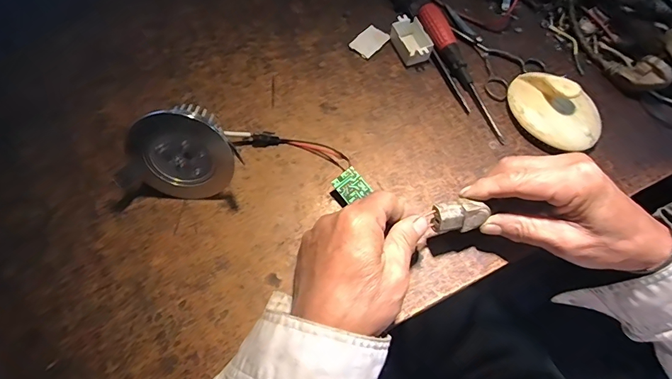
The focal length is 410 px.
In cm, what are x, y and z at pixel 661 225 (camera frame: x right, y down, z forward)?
(24.5, 2.7, 31.2)

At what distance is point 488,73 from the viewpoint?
42.4 centimetres

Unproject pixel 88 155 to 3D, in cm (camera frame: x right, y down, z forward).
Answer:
(-22.0, -3.0, 36.8)

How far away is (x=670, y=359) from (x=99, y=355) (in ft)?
1.51

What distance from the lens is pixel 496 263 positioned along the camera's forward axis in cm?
34.4

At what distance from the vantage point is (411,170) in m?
0.38

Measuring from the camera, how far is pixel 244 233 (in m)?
0.35

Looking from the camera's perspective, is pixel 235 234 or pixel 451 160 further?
pixel 451 160

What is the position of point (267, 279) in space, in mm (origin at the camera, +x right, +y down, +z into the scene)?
(-55, 72, 332)

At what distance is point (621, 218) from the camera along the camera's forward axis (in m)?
0.29

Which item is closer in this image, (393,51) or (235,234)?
(235,234)

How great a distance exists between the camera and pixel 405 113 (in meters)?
0.40

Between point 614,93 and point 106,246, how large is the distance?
500 millimetres

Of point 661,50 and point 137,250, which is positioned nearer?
point 137,250

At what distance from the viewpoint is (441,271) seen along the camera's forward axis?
0.34 meters

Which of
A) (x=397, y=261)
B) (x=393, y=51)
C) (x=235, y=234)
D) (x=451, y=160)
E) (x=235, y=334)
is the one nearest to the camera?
(x=397, y=261)

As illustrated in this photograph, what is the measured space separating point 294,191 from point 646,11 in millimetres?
399

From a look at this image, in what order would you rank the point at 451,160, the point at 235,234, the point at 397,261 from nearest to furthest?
the point at 397,261 < the point at 235,234 < the point at 451,160

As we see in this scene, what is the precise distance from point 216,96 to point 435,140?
21.5cm

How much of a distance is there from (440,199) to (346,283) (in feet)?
0.48

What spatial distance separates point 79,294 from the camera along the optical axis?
319 millimetres

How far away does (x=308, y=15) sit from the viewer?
1.484 ft

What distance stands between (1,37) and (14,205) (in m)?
0.20
